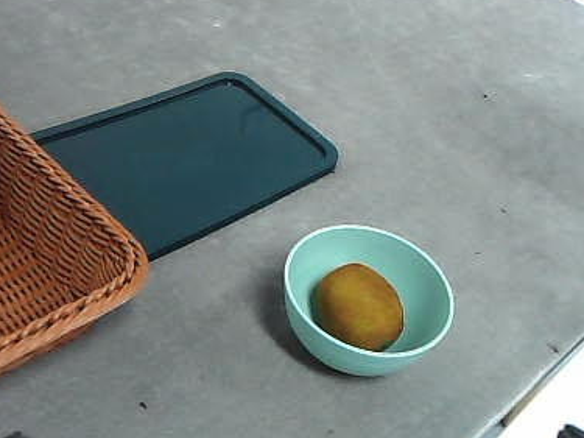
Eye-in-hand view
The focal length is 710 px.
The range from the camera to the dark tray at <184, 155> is 62cm.
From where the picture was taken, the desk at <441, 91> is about 80cm away.
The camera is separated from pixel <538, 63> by 90cm.
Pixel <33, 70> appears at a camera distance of 67cm.
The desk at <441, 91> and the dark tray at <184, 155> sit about 33cm from each other.
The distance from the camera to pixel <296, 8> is 87cm.
